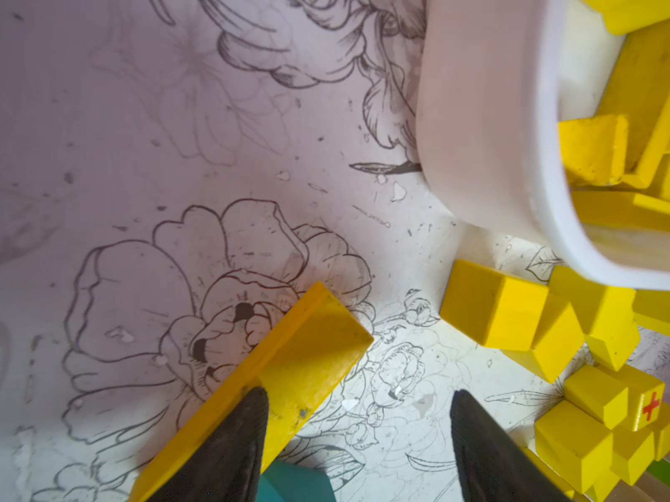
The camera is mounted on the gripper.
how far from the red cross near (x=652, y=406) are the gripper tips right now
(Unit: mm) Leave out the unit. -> 224
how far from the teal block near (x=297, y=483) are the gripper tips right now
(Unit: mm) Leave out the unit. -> 54
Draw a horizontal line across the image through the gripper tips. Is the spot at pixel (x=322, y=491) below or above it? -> below
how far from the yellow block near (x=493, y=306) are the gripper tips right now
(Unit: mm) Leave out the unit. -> 64
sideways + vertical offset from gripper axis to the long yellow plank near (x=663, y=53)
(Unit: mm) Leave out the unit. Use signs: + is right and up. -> [144, 104]
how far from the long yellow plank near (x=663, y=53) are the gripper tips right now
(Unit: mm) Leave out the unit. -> 202
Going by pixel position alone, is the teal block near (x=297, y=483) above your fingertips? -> no
